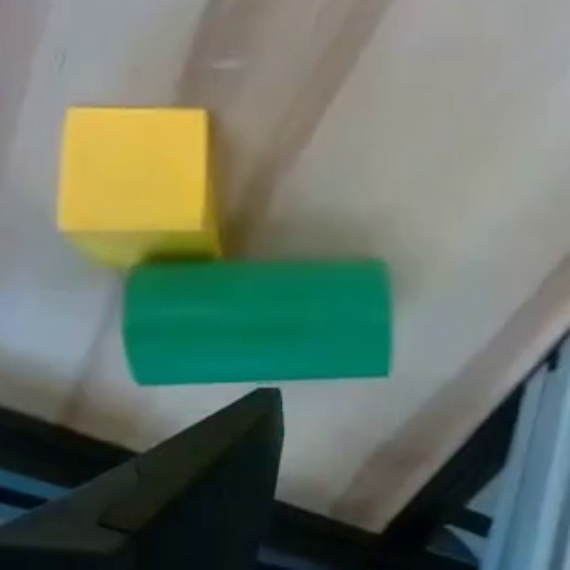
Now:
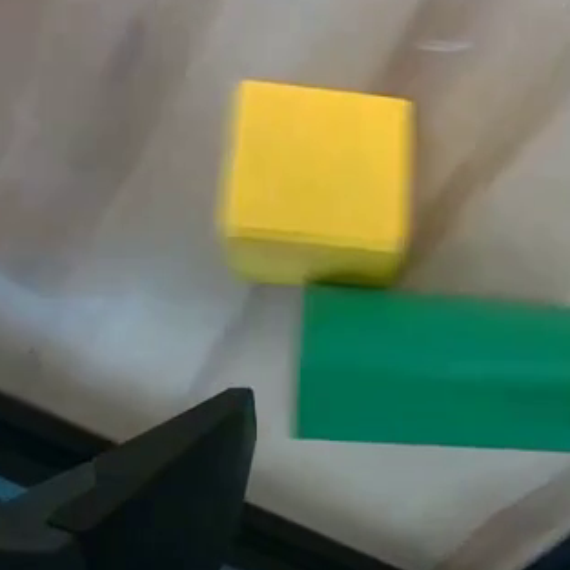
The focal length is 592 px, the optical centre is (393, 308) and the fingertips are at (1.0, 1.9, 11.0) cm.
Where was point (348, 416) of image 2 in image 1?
[178, 361]
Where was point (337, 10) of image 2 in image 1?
[134, 45]
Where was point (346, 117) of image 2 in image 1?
[153, 129]
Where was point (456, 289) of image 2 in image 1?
[284, 254]
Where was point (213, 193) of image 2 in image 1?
[54, 200]
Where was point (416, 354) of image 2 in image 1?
[222, 306]
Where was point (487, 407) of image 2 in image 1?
[286, 345]
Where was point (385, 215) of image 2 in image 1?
[191, 202]
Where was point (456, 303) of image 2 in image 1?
[260, 265]
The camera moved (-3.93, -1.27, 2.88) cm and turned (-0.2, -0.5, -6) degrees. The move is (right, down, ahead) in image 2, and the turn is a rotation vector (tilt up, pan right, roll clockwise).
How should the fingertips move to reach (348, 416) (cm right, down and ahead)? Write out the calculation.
Match in image 1: (178, 361)
Lens distortion: small
Without the rotation = (178, 361) rotated by (0.2, 0.5, 6) degrees = (180, 336)
Disparity in x = 180 - 348 = -168 px
Pixels from centre = 180 - 393 = -213 px
Depth = (focal length * move right - pixels from centre * move ahead) / disparity = (592 * (-3.93) - (-213) * 2.88) / (-168) = (-2326.56 - (-613.44)) / (-168) = -1713.12 / (-168) = 10.2 cm
Right of the camera = (x - centre x) * depth / focal length = (348 - 393) * 10.2 / 592 = -0.8 cm
Down from the camera = (y - centre y) * depth / focal length = (416 - 308) * 10.2 / 592 = 1.9 cm
From the fingertips = (right, down, depth) - fingertips = (-0.8, 1.9, 10.2) - (1.0, 1.9, 11.0) = (-1.8, 0.0, -0.8) cm
Is that point where the fingertips would close? yes
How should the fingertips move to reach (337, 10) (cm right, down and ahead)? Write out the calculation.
Match in image 1: (134, 45)
Lens distortion: small
Without the rotation = (134, 45) rotated by (0.2, 0.5, 6) degrees = (169, 18)
Disparity in x = 169 - 337 = -168 px
Pixels from centre = 169 - 393 = -224 px
Depth = (focal length * move right - pixels from centre * move ahead) / disparity = (592 * (-3.93) - (-224) * 2.88) / (-168) = (-2326.56 - (-645.12)) / (-168) = -1681.44 / (-168) = 10.0 cm
Right of the camera = (x - centre x) * depth / focal length = (337 - 393) * 10.0 / 592 = -0.9 cm
Down from the camera = (y - centre y) * depth / focal length = (10 - 308) * 10.0 / 592 = -5.0 cm
From the fingertips = (right, down, depth) - fingertips = (-0.9, -5.0, 10.0) - (1.0, 1.9, 11.0) = (-1.9, -6.9, -1.0) cm
Is that point where the fingertips would close? no
